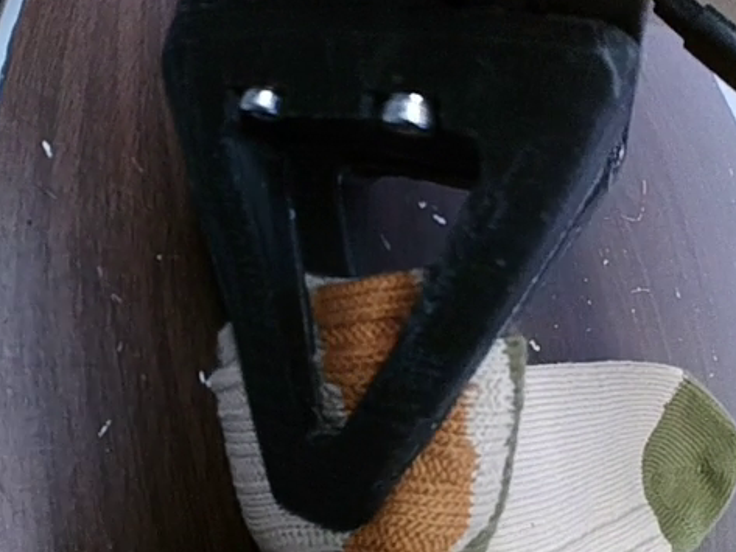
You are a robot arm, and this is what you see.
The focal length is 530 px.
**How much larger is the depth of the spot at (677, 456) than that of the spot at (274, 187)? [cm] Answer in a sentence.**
The depth of the spot at (677, 456) exceeds that of the spot at (274, 187) by 8.9 centimeters.

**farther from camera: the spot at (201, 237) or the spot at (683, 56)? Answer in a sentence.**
Of the two, the spot at (201, 237) and the spot at (683, 56), the farther is the spot at (683, 56).

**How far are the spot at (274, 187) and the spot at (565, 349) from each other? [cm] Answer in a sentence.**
From the spot at (274, 187) to the spot at (565, 349) it is 12.9 centimeters.

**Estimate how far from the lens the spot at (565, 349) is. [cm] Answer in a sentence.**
The spot at (565, 349) appears at a camera distance of 17.0 centimeters.

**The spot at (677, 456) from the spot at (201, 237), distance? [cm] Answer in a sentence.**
The straight-line distance between the spot at (677, 456) and the spot at (201, 237) is 17.9 centimeters.

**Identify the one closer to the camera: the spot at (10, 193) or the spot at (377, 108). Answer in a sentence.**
For the spot at (10, 193) versus the spot at (377, 108), closer to the camera is the spot at (377, 108).

